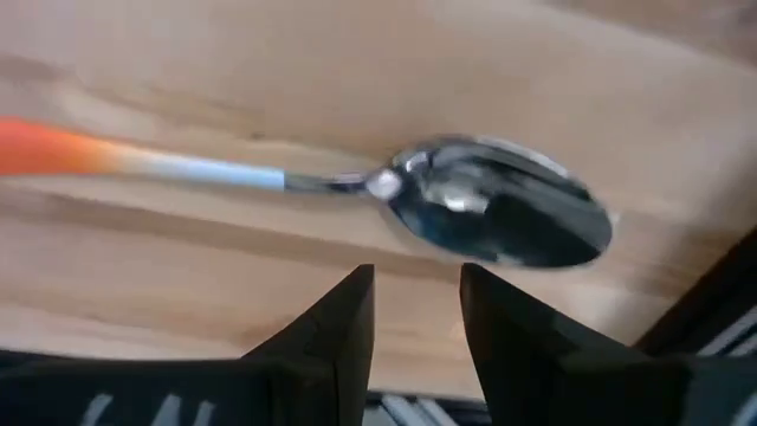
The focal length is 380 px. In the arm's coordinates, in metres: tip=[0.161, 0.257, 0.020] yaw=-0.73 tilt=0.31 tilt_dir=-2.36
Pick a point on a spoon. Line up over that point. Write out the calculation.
Spoon: at (477, 193)
Going straight down, the gripper lands at: (419, 231)
Error right in the picture ≈ 0.018 m
Error up in the picture ≈ 0.015 m
Picture right, in the arm's axes = (cos(yaw), sin(yaw)) = (cos(-0.73), sin(-0.73)) = (0.745, -0.667)
Picture up, in the arm's axes = (-sin(yaw), cos(yaw)) = (0.667, 0.745)
Move = error right × picture right + error up × picture up = 0.018 × (0.745, -0.667) + 0.015 × (0.667, 0.745) = (0.023, -0.001) m
New position = tip + move = (0.161, 0.257) + (0.023, -0.001) = (0.184, 0.256) m
Distance to move = √(0.023² + (-0.001)²) = 0.023 m
Lined up to begin with (within 0.02 m)? 0.023 ≥ 0.02, so no
